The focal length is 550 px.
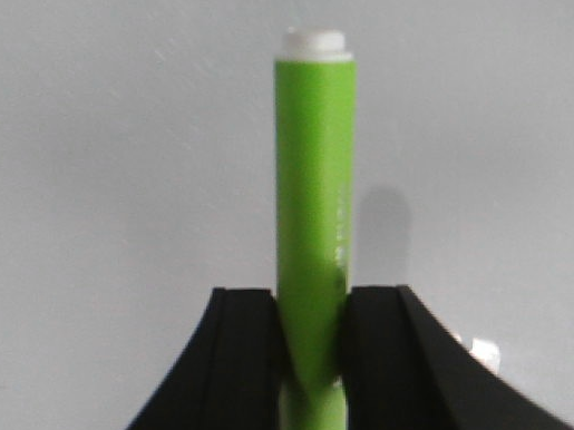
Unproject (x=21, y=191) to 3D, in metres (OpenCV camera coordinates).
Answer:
(-0.084, -0.008, 0.178)

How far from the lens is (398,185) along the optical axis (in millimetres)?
164

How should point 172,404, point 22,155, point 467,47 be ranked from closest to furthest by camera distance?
point 172,404 → point 467,47 → point 22,155

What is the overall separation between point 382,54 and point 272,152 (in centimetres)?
4.4

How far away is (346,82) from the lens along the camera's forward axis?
90mm

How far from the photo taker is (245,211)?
0.171 meters

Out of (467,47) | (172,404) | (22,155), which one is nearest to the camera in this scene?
(172,404)

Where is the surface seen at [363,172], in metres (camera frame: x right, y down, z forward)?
(0.023, -0.013, 0.165)

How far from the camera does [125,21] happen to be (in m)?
0.165

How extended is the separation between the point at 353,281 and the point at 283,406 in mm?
63

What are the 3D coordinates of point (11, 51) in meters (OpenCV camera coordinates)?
(-0.085, -0.050, 0.170)

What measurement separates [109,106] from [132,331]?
7.2 cm

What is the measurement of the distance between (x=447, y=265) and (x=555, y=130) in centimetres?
5.0

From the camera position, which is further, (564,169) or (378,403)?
(564,169)

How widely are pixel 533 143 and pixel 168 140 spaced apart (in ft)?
0.357

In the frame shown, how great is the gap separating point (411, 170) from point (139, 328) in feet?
0.325

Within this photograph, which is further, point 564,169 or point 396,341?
point 564,169

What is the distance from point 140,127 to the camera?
170 mm

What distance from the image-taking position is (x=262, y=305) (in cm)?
10.4

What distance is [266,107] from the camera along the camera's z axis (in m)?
0.165

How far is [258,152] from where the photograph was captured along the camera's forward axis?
0.549ft

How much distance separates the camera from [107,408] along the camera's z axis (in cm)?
18.6

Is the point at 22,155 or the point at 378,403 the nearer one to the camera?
the point at 378,403
